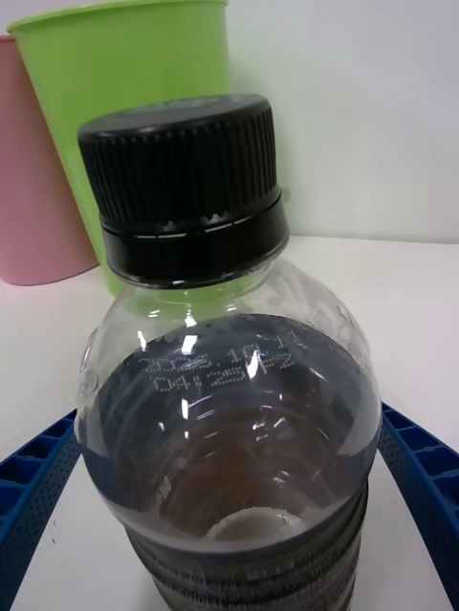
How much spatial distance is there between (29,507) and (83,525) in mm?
114

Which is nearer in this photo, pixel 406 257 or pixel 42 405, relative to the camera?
pixel 42 405

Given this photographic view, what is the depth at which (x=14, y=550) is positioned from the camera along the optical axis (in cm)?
8.8

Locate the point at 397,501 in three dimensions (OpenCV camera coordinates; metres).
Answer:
(0.083, 0.094, 0.180)

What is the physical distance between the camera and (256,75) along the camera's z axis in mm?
360

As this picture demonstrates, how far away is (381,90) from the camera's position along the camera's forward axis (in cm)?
33.2

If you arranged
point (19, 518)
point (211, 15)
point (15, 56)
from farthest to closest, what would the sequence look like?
point (15, 56) > point (211, 15) > point (19, 518)

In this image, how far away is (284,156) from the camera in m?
0.394

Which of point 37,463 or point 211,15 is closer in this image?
point 37,463

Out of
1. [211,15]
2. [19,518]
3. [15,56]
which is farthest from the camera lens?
[15,56]

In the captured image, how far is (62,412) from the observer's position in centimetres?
25.3

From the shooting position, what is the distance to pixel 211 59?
0.862ft

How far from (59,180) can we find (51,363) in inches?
7.27

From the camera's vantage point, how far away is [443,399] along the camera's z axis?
8.88 inches

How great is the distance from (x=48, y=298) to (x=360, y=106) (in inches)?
14.08

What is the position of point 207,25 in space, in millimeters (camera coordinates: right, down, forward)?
(-12, -192, 251)

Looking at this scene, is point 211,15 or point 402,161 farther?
point 402,161

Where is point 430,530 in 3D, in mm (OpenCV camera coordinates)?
(51, 55, 92)

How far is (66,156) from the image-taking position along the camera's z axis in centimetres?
29.1

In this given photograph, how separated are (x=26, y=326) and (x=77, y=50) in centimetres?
23.2

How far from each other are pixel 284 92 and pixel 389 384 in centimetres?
28.8

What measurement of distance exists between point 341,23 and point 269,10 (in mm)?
65

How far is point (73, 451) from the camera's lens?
0.122 metres
